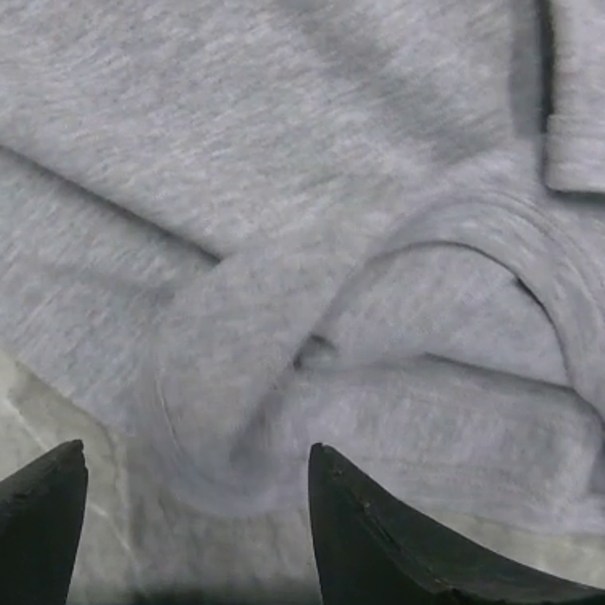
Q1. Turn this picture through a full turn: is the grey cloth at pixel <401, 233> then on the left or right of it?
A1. Right

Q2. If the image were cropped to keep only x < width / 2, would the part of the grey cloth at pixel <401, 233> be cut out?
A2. Yes

